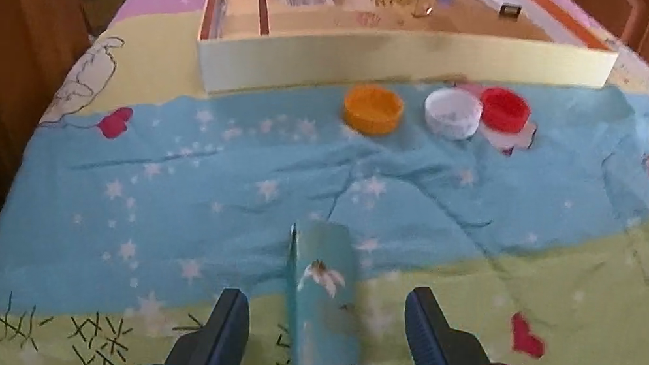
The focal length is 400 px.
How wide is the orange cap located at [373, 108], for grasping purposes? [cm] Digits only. 3
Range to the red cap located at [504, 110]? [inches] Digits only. 9
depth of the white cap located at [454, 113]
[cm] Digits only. 20
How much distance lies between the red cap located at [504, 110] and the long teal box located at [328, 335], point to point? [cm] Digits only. 17
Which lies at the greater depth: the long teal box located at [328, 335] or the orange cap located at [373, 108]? orange cap
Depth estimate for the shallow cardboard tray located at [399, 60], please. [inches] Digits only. 9
